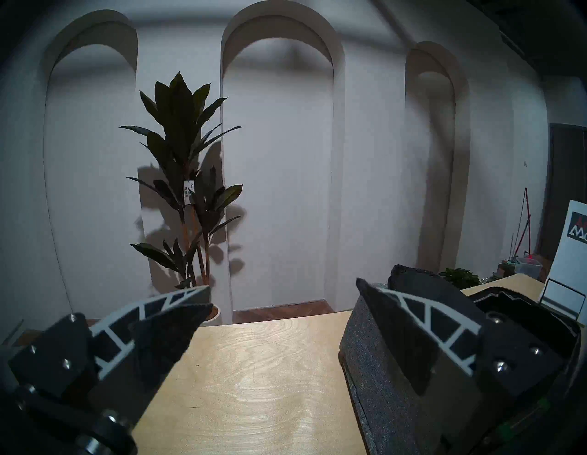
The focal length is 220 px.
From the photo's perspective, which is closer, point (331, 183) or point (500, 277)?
point (331, 183)

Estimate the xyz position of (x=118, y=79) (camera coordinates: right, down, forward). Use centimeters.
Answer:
(-110.7, -94.9, 119.1)

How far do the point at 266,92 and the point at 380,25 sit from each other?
97.5 cm

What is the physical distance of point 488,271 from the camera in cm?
217.5

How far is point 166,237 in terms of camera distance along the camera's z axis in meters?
1.323

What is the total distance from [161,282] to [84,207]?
75.7 centimetres

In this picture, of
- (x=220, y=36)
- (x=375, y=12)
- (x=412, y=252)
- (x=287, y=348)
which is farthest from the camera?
(x=412, y=252)

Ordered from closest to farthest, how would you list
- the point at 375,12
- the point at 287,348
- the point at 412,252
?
the point at 287,348, the point at 375,12, the point at 412,252

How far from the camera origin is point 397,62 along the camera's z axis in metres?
1.429

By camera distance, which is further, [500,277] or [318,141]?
[500,277]

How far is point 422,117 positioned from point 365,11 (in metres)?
0.979

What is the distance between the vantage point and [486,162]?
1833 millimetres

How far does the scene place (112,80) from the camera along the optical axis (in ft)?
3.870

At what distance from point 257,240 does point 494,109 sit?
2.573 metres

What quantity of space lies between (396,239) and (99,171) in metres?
2.382

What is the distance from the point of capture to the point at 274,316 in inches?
66.94

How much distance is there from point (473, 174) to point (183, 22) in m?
2.530

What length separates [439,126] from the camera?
6.065 feet

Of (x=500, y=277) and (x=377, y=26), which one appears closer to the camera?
(x=377, y=26)

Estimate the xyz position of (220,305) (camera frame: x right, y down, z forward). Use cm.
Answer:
(-47.7, 55.1, 151.4)

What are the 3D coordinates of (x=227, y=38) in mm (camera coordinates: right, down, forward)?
(-407, -1220, 1279)

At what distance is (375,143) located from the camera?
1.518m

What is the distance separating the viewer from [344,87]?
4.581 feet
